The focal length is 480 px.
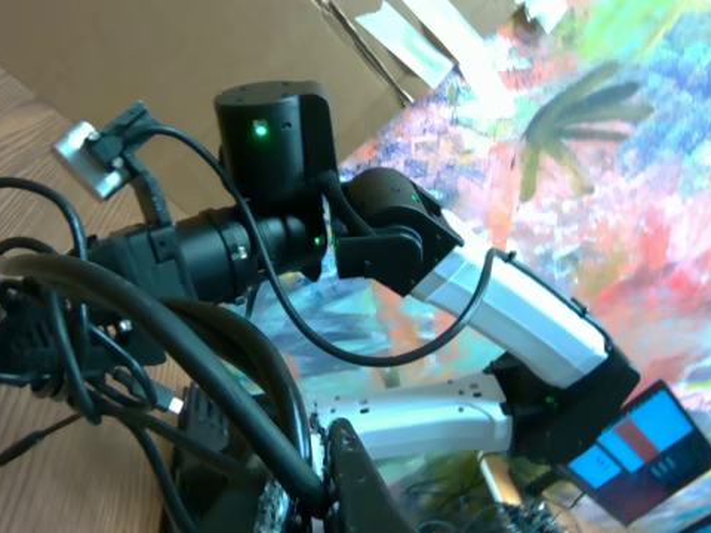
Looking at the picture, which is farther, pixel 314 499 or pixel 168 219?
pixel 168 219

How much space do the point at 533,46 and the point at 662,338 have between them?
3.019 feet

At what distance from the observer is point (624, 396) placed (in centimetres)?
41.7

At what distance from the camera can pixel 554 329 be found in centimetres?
39.2

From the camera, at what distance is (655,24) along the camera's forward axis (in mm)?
861

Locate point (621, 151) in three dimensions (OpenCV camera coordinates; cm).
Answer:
(52.8, -22.9, 99.7)

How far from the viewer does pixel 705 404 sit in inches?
61.85

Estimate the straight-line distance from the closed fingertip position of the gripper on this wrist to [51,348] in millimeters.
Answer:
189

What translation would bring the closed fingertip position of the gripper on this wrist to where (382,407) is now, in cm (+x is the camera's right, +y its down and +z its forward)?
(3.3, 9.6, 34.9)

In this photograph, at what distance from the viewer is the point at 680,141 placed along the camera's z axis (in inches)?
39.48

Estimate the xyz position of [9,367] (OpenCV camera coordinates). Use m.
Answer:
(-0.165, 0.048, 0.216)

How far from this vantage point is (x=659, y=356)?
139.4cm

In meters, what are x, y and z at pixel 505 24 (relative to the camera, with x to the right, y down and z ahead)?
(0.249, -0.403, 0.818)

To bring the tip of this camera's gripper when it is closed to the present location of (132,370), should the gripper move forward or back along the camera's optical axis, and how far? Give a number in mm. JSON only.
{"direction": "forward", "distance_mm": 137}

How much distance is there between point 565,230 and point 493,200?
0.20 m

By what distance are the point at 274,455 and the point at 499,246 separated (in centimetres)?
106.6

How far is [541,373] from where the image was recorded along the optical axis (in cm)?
41.5

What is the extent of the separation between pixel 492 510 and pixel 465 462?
0.22 metres

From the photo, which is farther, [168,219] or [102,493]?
[102,493]

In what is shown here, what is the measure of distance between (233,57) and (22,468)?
638 mm

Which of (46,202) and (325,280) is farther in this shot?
(325,280)

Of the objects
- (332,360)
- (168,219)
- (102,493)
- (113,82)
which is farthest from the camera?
(332,360)

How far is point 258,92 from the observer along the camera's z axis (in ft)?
0.96

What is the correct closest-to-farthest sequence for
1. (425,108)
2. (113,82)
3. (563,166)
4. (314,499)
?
1. (314,499)
2. (113,82)
3. (425,108)
4. (563,166)

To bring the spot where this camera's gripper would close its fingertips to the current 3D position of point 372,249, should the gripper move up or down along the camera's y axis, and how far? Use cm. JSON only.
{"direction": "up", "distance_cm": 4.5}

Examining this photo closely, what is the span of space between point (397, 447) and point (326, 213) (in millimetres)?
234

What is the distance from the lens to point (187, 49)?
0.74m
